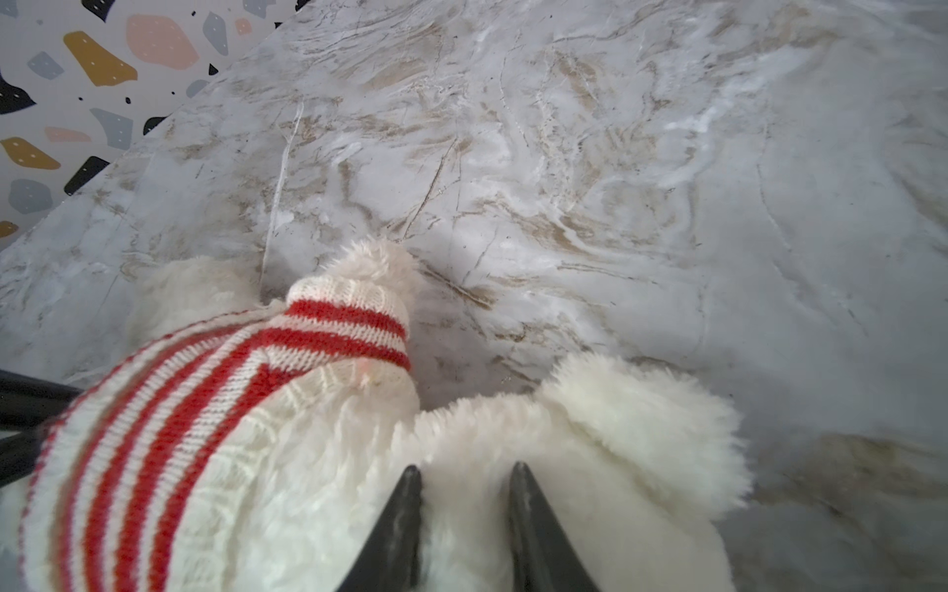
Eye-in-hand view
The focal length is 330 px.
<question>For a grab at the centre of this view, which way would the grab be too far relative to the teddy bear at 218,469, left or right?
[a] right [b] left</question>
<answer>a</answer>
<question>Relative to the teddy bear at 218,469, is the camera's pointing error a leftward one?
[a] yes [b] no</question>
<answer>b</answer>
